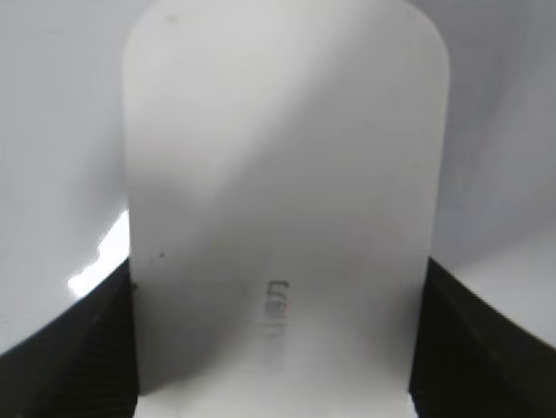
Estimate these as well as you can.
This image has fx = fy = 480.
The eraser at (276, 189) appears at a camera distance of 4.0 in.
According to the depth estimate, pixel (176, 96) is 3.7 in from the camera.
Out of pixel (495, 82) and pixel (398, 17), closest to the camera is pixel (398, 17).
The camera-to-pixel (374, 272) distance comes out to 4.1 in.
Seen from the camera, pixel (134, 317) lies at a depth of 4.0 in.
